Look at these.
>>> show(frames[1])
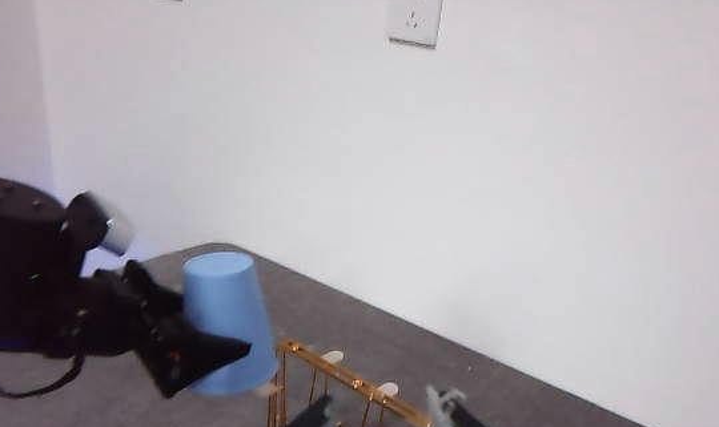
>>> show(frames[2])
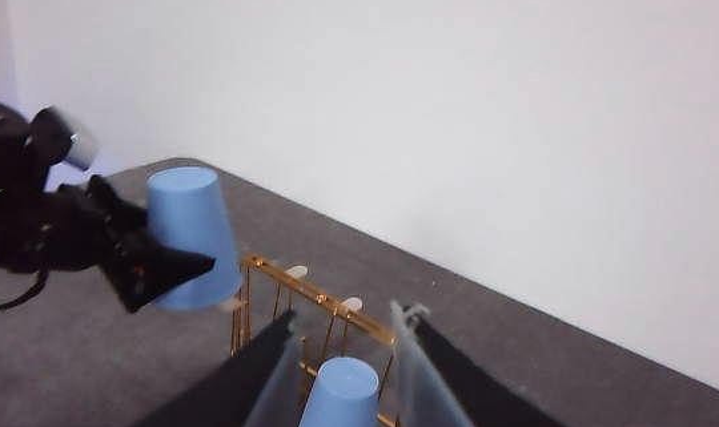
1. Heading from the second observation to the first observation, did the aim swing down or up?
up
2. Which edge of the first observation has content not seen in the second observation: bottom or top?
top
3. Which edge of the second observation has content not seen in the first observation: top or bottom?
bottom
